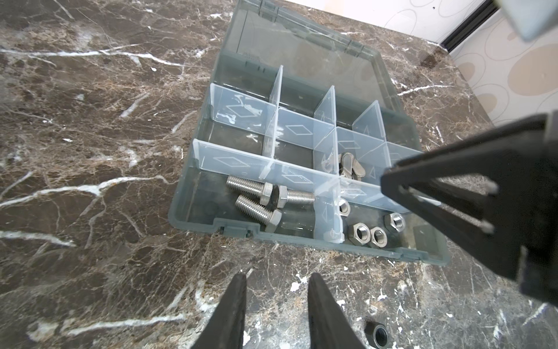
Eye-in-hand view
the worktop at 90,151 depth (inches) = 7.7
distance from camera to the organizer box at 235,231 (inches) = 6.6
range to the spot at 275,304 (inches) = 7.7
